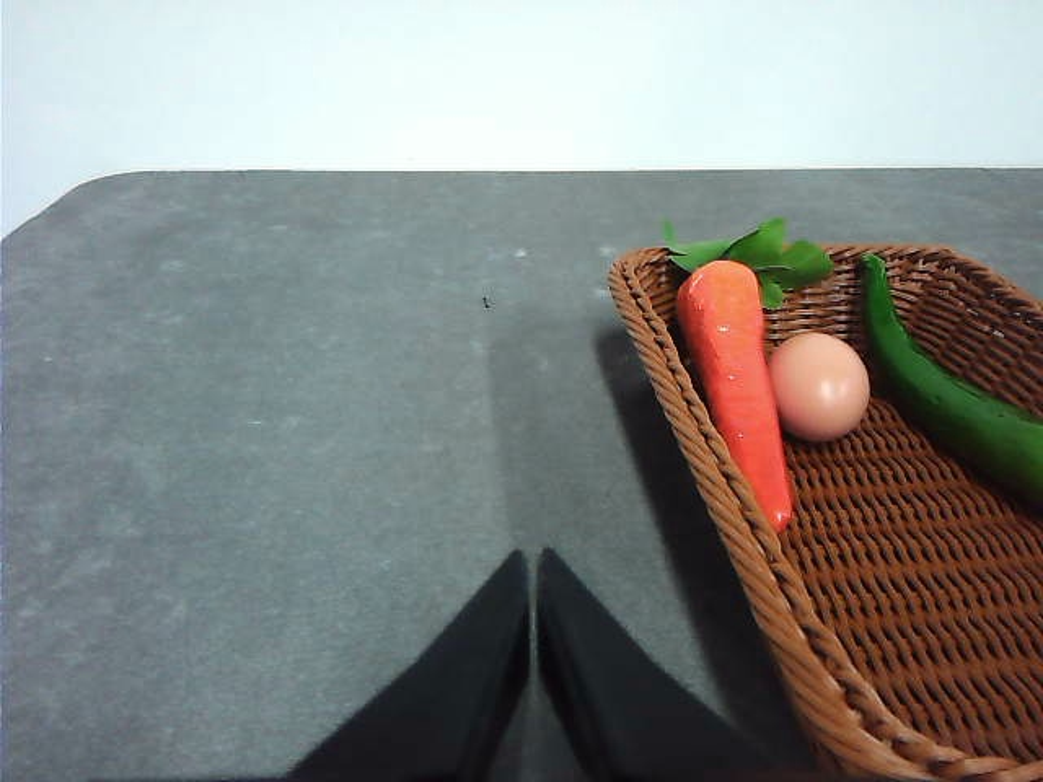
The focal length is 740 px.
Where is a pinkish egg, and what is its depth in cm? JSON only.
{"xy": [818, 386], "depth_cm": 31.5}
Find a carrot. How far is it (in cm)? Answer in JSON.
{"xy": [737, 383], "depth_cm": 31.1}
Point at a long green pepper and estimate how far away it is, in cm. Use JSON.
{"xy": [954, 409], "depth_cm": 32.2}
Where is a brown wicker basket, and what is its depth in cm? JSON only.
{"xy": [726, 507], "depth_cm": 22.2}
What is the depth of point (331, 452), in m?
0.342
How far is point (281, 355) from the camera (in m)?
0.412
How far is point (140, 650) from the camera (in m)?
0.249
